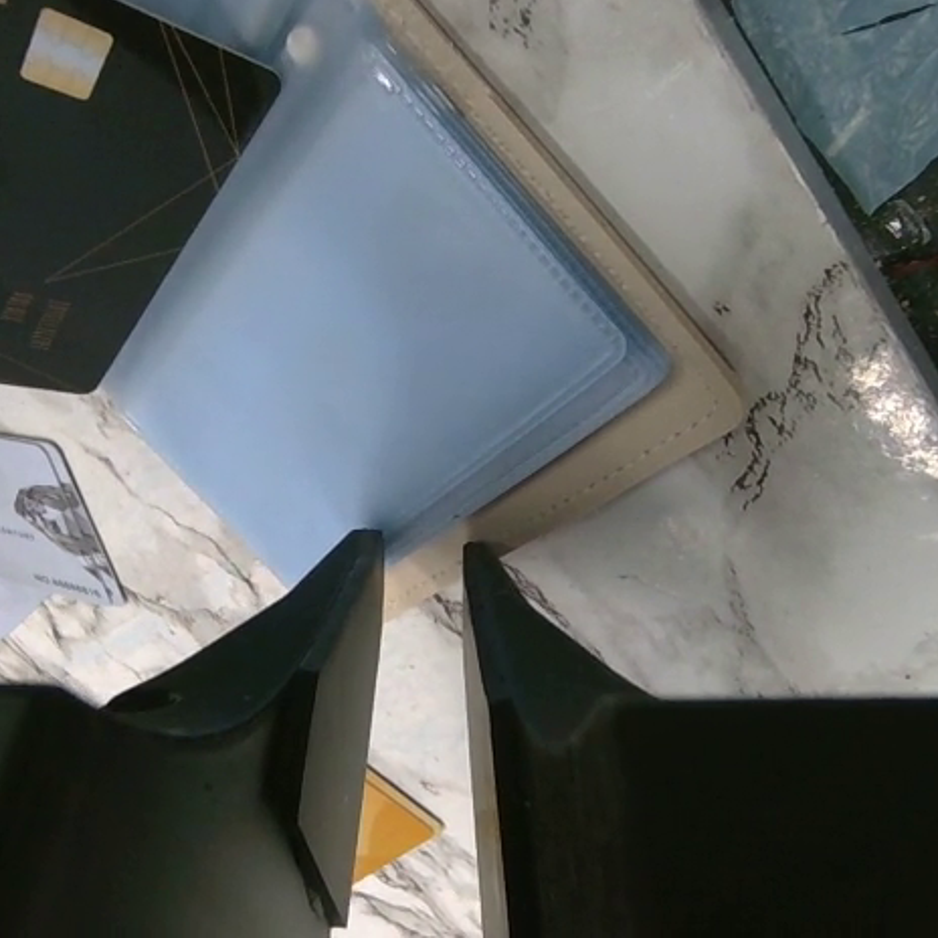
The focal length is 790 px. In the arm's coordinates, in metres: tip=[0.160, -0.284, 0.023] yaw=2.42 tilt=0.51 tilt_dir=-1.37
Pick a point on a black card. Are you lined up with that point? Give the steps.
Black card: pixel (91, 128)
Where the gripper would land: (430, 543)
Gap right in the picture ≈ -0.040 m
Gap up in the picture ≈ 0.077 m
Picture right, in the arm's axes = (cos(yaw), sin(yaw)) = (cos(2.42), sin(2.42)) = (-0.751, 0.661)
Picture up, in the arm's axes = (-sin(yaw), cos(yaw)) = (-0.661, -0.751)
Move = gap right * picture right + gap up * picture up = -0.040 * (-0.751, 0.661) + 0.077 * (-0.661, -0.751) = (-0.021, -0.084) m
New position = tip + move = (0.160, -0.284) + (-0.021, -0.084) = (0.139, -0.368) m
Length of the move = sqrt((-0.021)^2 + (-0.084)^2) = 0.087 m
Lined up (within 0.02 m)? 0.087 >= 0.02, so no
